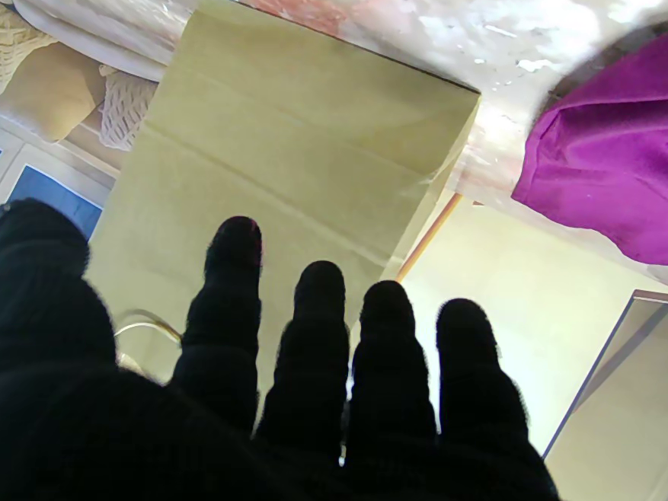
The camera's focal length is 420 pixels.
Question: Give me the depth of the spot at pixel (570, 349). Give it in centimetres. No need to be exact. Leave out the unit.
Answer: 63

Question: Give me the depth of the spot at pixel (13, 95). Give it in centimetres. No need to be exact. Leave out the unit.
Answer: 74

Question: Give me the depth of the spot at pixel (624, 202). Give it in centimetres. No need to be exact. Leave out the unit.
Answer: 32

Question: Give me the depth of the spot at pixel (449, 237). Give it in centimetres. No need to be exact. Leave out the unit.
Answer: 67

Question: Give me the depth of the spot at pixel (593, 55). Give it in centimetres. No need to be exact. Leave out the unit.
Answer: 18

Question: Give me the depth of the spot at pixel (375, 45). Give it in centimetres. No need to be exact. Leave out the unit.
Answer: 26

